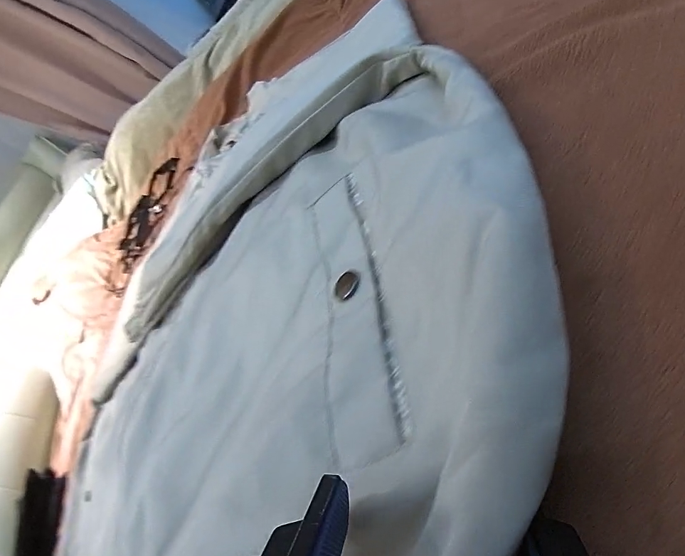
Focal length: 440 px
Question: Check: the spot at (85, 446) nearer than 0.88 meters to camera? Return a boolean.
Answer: true

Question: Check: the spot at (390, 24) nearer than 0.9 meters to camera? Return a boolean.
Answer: true

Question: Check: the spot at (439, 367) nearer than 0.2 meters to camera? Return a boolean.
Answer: true

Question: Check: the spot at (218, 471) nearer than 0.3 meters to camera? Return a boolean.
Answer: true

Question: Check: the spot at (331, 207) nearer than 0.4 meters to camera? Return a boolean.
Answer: true

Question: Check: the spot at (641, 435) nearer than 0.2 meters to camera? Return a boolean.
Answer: true

